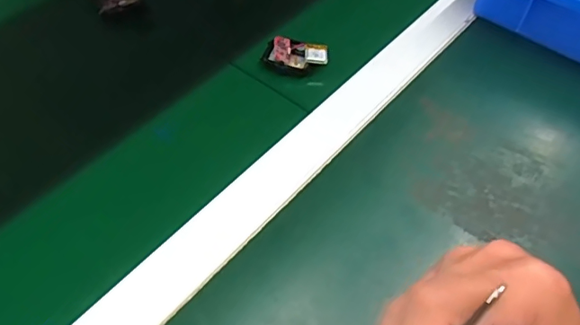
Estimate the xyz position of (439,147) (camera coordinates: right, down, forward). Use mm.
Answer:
(116, -11, 396)

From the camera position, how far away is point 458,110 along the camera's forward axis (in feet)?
1.407

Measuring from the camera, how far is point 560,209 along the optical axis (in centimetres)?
36.6

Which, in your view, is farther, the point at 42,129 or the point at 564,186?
the point at 42,129

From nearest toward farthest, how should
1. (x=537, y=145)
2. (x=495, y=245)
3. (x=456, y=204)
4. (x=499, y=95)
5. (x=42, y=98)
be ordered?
(x=495, y=245) → (x=456, y=204) → (x=537, y=145) → (x=499, y=95) → (x=42, y=98)

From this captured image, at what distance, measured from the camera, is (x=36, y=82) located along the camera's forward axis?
106.9cm

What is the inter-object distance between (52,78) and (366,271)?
3.225 ft

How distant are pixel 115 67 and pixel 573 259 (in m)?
1.052

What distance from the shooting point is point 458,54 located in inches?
18.65

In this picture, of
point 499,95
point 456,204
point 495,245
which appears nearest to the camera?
point 495,245

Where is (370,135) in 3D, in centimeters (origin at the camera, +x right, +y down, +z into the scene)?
(6.2, -2.1, 39.4)

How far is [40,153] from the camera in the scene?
110.5cm

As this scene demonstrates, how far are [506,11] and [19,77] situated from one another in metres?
0.968

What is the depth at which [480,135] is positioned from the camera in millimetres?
410

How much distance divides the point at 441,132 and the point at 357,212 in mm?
109

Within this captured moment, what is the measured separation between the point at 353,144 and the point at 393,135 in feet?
0.110

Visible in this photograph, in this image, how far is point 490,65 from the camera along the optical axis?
475 mm

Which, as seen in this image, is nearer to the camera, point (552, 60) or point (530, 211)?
point (530, 211)

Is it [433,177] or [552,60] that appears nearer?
[433,177]

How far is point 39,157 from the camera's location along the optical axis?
109.9cm

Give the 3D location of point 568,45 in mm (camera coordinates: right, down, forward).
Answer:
(245, -103, 453)

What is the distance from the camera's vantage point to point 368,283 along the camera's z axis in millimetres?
325

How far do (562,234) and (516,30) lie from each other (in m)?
0.213
